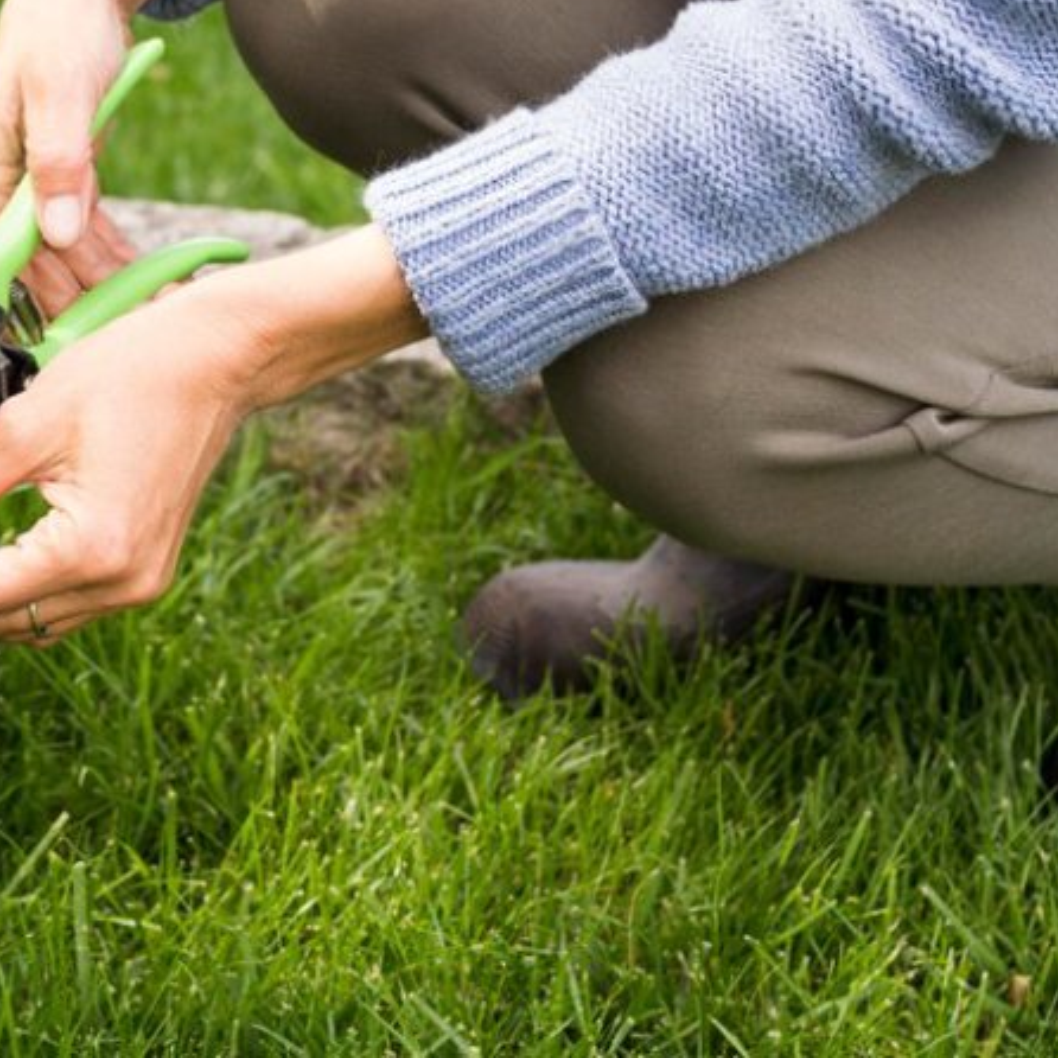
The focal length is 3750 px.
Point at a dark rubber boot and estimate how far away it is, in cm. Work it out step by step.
Pixel: (610, 613)
Edges: (463, 644), (793, 577)
Span in pixels = sqrt((793 - 463)**2 + (644 - 577)**2) = 337 px
True span ~ 13.8 cm
Distance from the camera = focal length * true span / span in pixels = 3750 * 13.8 / 337 = 153.6 cm
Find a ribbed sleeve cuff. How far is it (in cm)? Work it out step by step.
Pixel: (501, 252)
Edges: (432, 155), (568, 345)
Span in pixels = sqrt((568 - 432)**2 + (345 - 155)**2) = 234 px
True span ~ 7.8 cm
Distance from the camera = focal length * true span / span in pixels = 3750 * 7.8 / 234 = 125.0 cm
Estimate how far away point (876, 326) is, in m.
1.307
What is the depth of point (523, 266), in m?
1.251
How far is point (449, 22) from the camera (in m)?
1.436
